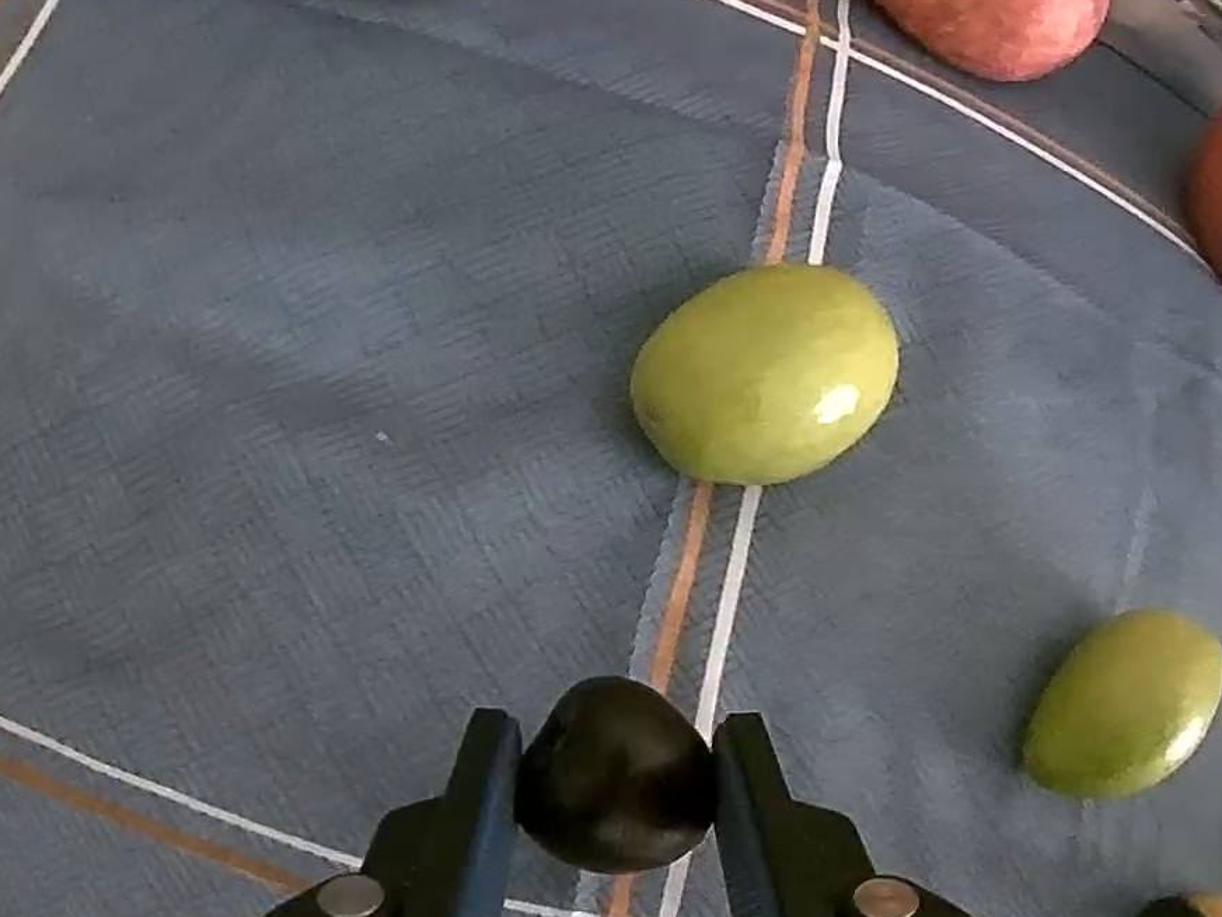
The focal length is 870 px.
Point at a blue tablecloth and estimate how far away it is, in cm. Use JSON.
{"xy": [173, 363], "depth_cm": 15.0}
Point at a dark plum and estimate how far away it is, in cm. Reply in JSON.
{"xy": [617, 794], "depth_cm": 10.8}
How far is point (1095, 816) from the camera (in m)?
0.173
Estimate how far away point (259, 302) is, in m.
0.156
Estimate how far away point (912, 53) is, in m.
0.217
